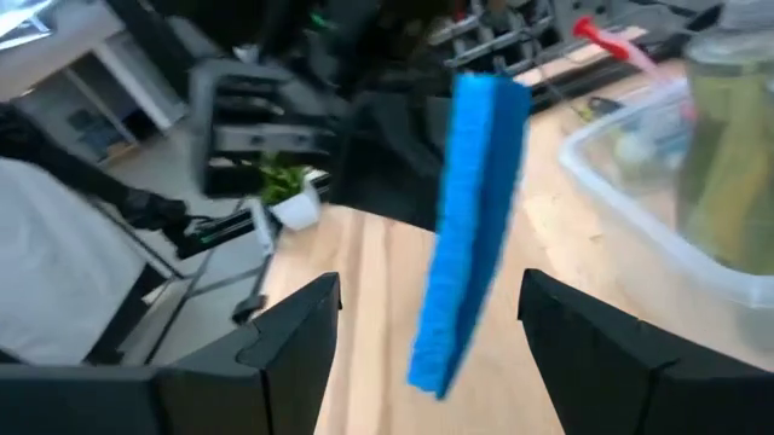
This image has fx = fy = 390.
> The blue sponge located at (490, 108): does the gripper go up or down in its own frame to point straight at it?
Up.
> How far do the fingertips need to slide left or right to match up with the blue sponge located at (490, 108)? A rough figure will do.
2 cm right.
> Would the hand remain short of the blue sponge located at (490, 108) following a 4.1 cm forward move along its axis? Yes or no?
No.
